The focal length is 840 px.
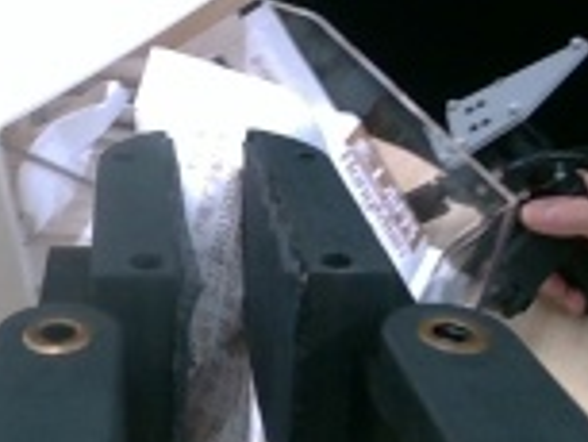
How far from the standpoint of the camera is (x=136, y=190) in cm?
9.0

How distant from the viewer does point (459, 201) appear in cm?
29.1

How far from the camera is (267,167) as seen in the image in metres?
0.10

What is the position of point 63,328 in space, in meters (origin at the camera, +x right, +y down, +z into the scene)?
(-0.020, 0.009, 0.070)

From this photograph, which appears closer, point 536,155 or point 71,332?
point 71,332

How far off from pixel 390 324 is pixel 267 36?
0.22 meters

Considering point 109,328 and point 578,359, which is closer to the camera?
point 109,328

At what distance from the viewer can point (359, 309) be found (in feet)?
0.26

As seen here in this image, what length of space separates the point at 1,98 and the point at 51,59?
0.03 m

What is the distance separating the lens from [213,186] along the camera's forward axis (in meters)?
0.11

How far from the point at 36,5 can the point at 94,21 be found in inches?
0.74

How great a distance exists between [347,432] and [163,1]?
19.1 cm

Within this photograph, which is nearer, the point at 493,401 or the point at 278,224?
the point at 493,401

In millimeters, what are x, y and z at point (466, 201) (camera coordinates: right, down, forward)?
(55, -7, 291)

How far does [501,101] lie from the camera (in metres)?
0.50

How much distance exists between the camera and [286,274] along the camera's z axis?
83 millimetres

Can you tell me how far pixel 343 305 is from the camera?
0.262 feet

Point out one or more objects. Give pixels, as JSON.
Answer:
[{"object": "packet", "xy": [205, 247]}]
